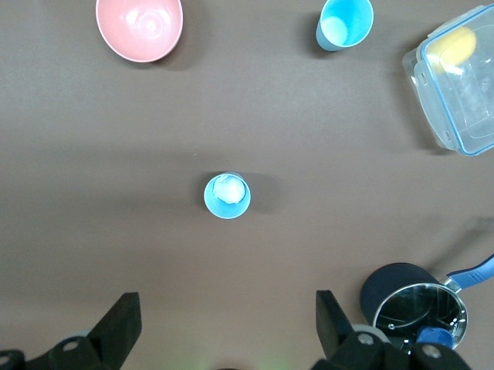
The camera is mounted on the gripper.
You point straight at the light blue cup at <227, 192> after moving 0.025 m left and 0.003 m up.
